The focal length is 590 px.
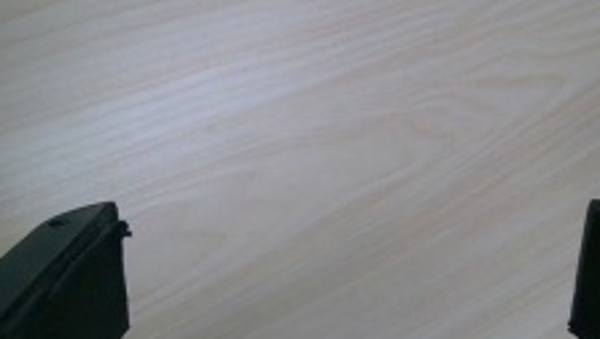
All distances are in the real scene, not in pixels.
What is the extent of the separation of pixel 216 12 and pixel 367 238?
14.0 centimetres

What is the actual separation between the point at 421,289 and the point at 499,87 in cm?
13.1

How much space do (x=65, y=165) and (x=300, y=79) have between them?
4.87 inches

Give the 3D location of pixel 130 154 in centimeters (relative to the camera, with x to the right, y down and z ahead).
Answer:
(-7.9, -0.7, 27.3)

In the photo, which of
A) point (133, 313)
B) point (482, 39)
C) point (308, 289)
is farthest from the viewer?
point (482, 39)

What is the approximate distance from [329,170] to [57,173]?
0.434ft

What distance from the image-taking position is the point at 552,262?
34.8 centimetres

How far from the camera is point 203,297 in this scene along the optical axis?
275 mm

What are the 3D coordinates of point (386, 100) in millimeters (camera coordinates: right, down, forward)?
(47, -37, 324)

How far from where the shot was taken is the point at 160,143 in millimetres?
278

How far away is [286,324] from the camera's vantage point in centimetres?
28.8

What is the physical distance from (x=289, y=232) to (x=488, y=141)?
0.442 ft

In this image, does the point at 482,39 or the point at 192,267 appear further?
the point at 482,39

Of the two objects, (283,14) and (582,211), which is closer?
(283,14)

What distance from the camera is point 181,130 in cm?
28.3

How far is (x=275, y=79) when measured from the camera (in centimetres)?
30.4

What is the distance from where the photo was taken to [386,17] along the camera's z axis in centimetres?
33.2

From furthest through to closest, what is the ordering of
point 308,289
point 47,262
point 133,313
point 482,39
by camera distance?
point 482,39
point 308,289
point 133,313
point 47,262

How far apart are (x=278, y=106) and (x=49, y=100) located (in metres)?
0.109

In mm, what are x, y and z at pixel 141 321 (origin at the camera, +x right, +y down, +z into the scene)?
(-73, 70, 264)

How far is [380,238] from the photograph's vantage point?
0.312 metres

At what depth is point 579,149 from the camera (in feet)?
1.202
